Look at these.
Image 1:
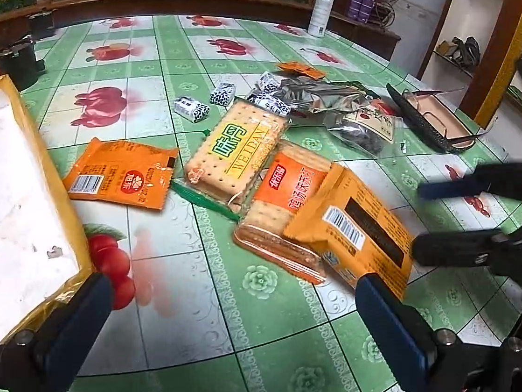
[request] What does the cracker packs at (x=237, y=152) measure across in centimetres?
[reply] 4.7
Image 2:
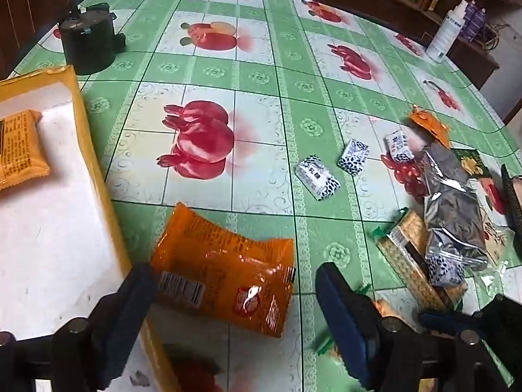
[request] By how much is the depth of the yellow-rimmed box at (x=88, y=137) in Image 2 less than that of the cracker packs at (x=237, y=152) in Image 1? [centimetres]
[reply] 4.7
